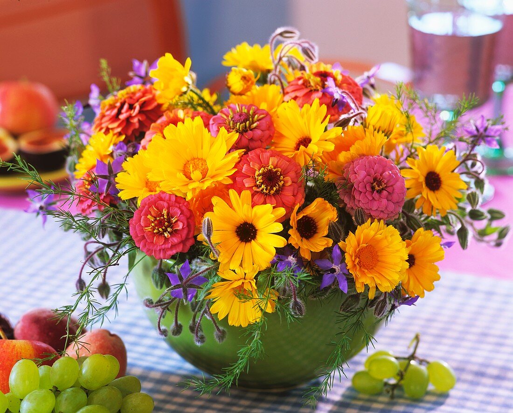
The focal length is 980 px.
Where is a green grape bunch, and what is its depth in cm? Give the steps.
Pixel: (403, 374)
Endpoints: (354, 374), (454, 374)
Size in the image = 454 − 354 = 100 px
Real size ≈ 9.3 cm
Distance = focal length × real size / size in the image = 980 × 9.3 / 100 = 91.1 cm
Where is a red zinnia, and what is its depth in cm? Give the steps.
Pixel: (315, 87)
Endpoints: (286, 87), (363, 93)
Size in the image = √((363 − 286)² + (93 − 87)²) = 77 px
Real size ≈ 6.6 cm
Distance = focal length × real size / size in the image = 980 × 6.6 / 77 = 84.0 cm
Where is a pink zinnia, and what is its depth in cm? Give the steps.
Pixel: (270, 179)
Endpoints: (239, 162), (304, 198)
Size in the image = √((304 − 239)² + (198 − 162)²) = 74 px
Real size ≈ 5.8 cm
Distance = focal length × real size / size in the image = 980 × 5.8 / 74 = 76.8 cm
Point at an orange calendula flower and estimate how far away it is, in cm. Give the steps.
Pixel: (191, 157)
Endpoints: (145, 163), (242, 151)
Size in the image = √((242 − 145)² + (163 − 151)²) = 98 px
Real size ≈ 7.8 cm
Distance = focal length × real size / size in the image = 980 × 7.8 / 98 = 78.0 cm
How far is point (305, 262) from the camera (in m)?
0.791
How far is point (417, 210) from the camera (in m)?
0.855
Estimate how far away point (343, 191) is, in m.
0.784
